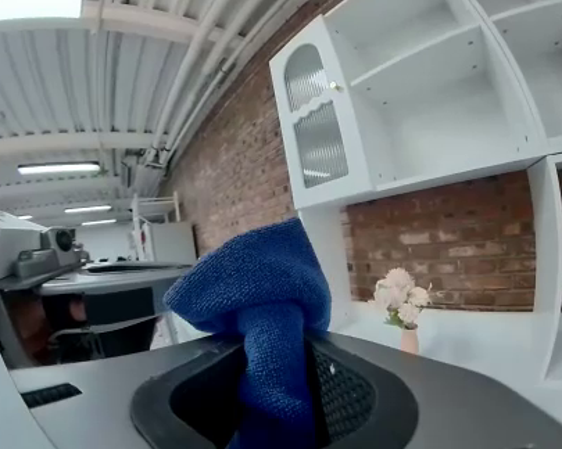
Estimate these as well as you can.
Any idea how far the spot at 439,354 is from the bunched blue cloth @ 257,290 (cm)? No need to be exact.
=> 71 cm.
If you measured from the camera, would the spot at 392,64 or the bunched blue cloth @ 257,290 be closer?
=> The bunched blue cloth @ 257,290.
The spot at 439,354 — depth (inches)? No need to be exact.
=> 19 in.
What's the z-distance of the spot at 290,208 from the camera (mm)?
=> 1219 mm.
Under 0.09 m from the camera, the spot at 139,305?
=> No.
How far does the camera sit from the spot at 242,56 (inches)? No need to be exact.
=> 52 in.
